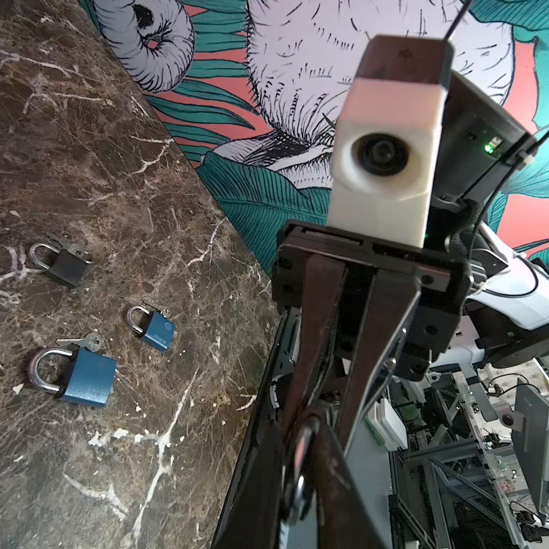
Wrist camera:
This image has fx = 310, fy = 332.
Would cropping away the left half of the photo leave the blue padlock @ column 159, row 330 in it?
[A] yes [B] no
B

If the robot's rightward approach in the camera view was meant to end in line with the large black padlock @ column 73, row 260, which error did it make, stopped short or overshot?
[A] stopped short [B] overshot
B

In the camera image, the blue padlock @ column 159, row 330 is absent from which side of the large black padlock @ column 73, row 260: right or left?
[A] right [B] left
B

